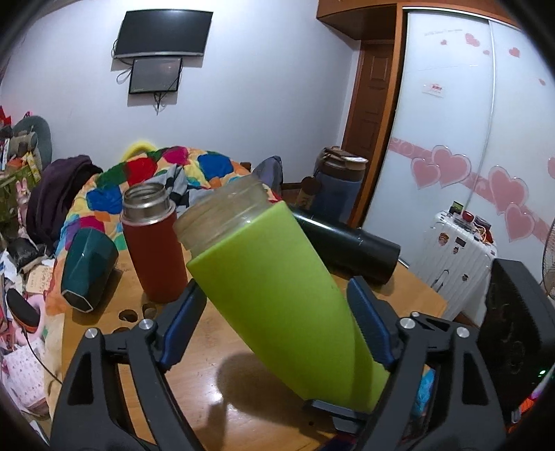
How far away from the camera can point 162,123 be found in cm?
142.3

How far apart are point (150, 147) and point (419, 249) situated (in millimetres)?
1980

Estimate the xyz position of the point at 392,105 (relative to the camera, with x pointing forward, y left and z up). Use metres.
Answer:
(1.177, -0.808, 0.840)

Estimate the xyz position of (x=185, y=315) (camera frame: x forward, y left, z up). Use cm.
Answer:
(8.6, 4.3, -4.3)

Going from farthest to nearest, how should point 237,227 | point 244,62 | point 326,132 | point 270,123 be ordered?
point 326,132 → point 270,123 → point 244,62 → point 237,227

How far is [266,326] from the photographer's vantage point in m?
0.10

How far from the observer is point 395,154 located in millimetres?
1300

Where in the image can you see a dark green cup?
(87,267)

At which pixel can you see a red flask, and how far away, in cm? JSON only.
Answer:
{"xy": [153, 243], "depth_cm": 17.3}

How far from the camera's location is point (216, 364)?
16.3 cm

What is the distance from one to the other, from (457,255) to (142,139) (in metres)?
2.17

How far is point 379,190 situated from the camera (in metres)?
1.47

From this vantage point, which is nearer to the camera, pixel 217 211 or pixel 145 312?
pixel 217 211

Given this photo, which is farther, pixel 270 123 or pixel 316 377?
pixel 270 123

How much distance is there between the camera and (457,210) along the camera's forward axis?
739 mm

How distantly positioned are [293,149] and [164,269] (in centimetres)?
223.6

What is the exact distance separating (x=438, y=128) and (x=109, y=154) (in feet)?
7.96

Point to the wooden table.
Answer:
[104, 333]

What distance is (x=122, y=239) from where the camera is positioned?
474mm

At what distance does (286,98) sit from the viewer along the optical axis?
73.33 inches

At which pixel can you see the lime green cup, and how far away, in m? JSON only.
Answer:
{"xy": [278, 295], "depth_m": 0.094}
